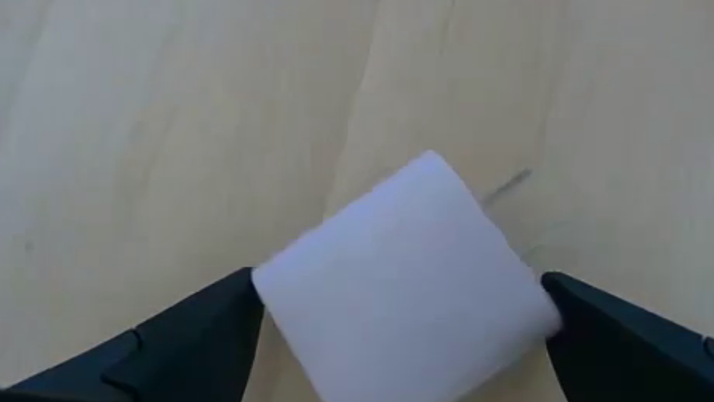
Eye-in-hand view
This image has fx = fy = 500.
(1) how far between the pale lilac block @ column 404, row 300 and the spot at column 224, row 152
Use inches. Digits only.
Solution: 2.4
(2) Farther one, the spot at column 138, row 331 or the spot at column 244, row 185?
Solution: spot at column 244, row 185
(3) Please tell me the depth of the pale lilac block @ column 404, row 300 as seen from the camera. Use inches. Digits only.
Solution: 3.6
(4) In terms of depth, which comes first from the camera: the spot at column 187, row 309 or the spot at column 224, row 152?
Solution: spot at column 187, row 309
